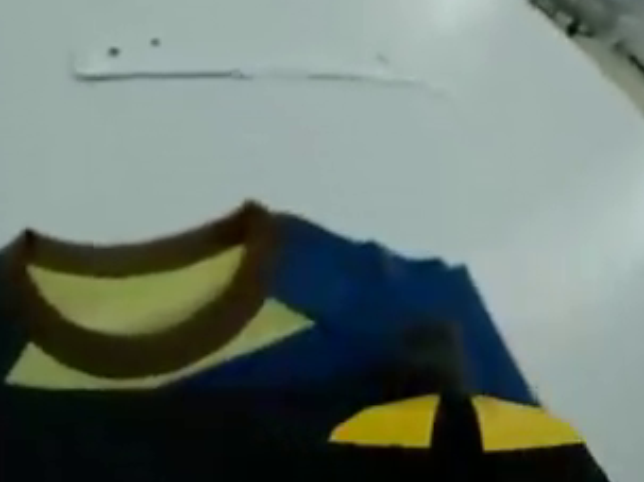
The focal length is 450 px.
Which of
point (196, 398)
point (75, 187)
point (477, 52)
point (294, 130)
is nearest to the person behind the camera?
point (196, 398)

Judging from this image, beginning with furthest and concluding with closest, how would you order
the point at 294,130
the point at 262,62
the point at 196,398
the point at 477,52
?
the point at 477,52, the point at 262,62, the point at 294,130, the point at 196,398

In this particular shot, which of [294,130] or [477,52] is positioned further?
[477,52]

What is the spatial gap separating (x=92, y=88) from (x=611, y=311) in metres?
0.387

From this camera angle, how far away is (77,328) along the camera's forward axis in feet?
0.571

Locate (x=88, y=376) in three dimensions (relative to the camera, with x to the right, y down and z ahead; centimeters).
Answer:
(-10.1, 5.6, 16.4)

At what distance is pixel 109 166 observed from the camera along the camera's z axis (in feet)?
0.758

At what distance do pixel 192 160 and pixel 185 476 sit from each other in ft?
0.547

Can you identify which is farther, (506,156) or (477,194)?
(506,156)

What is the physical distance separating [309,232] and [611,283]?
0.227m

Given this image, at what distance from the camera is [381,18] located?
44.1 cm

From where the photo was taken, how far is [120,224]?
0.700ft

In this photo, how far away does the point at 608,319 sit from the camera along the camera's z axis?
261 millimetres

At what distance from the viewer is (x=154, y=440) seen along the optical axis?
157mm

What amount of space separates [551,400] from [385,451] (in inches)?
6.95

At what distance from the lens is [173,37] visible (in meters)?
0.315

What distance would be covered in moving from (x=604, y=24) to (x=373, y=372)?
11.161 feet

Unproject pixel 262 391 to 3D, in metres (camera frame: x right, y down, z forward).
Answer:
(-0.028, 0.062, 0.182)

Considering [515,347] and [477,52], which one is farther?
[477,52]

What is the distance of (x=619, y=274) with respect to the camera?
29.3 centimetres

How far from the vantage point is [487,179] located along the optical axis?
31.8 centimetres

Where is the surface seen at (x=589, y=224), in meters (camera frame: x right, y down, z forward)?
(0.218, -0.012, 0.323)

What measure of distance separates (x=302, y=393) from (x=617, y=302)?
239 mm
